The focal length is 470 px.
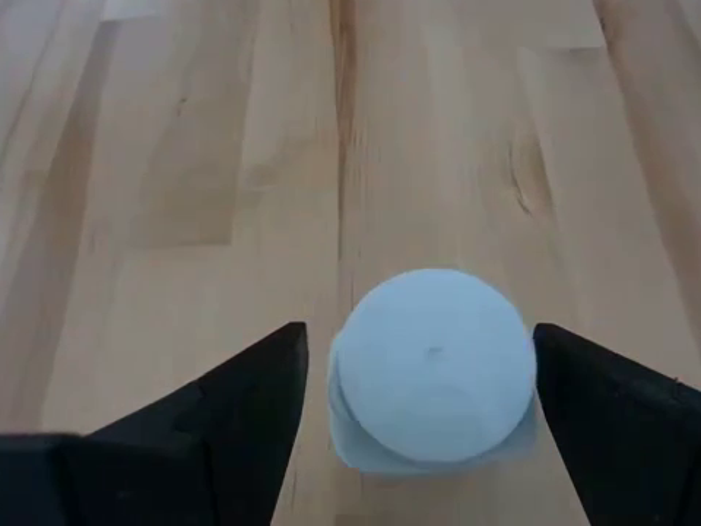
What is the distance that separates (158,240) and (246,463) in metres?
0.162

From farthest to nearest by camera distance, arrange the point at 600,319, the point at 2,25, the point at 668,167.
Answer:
the point at 2,25 > the point at 668,167 > the point at 600,319

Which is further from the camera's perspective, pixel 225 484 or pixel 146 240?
pixel 146 240

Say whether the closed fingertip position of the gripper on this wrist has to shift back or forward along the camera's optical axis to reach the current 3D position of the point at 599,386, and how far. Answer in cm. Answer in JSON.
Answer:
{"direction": "back", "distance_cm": 3.1}

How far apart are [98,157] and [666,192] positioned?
0.262 meters

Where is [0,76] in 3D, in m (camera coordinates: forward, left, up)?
(0.271, 0.189, 0.101)

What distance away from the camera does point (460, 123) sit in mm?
221

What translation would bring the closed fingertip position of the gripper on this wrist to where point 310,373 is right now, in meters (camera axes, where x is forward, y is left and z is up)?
(0.069, 0.033, -0.021)

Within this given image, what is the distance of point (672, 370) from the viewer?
0.529 ft

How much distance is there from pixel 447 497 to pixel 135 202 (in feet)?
0.593

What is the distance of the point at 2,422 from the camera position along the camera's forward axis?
0.602 feet

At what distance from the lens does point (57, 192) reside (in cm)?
23.0

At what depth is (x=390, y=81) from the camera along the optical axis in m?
0.238

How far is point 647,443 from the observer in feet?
0.216

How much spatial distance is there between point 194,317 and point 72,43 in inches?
7.60

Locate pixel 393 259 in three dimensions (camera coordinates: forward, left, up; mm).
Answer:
(194, -18, 2)

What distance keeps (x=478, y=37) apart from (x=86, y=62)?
0.213 m

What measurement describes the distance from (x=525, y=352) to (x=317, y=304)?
0.382ft

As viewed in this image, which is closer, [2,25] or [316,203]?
[316,203]

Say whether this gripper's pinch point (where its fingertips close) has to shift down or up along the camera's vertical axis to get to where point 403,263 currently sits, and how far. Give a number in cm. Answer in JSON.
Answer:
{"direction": "up", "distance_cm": 2.0}

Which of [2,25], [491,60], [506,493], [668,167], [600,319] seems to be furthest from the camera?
[2,25]

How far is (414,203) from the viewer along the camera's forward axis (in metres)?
0.205

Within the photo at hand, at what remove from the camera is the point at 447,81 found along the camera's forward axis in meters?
0.234

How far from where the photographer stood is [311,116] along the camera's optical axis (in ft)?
0.766

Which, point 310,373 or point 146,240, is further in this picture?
point 146,240

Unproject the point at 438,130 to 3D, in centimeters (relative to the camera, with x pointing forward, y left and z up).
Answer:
(22.1, -4.2, 6.2)

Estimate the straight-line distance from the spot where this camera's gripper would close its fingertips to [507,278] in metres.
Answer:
0.089
